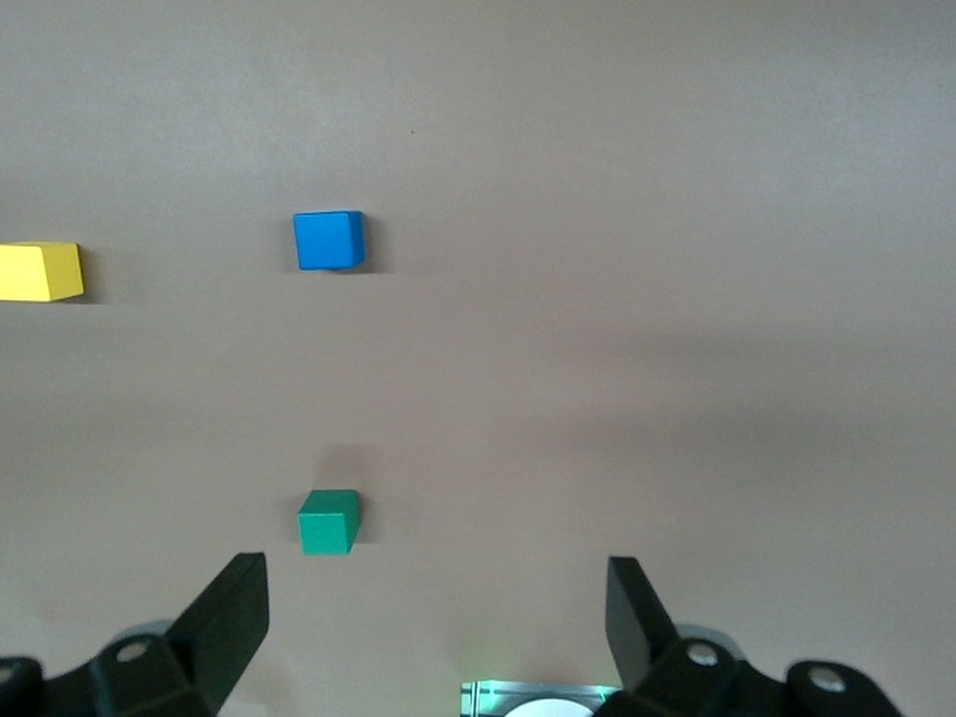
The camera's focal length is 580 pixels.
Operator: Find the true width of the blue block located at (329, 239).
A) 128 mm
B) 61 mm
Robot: B
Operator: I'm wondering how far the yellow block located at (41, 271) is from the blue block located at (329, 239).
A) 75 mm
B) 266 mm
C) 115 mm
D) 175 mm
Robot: B
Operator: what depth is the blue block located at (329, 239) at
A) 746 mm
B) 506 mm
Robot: B
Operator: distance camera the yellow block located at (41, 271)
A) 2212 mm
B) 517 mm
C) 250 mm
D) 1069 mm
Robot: B
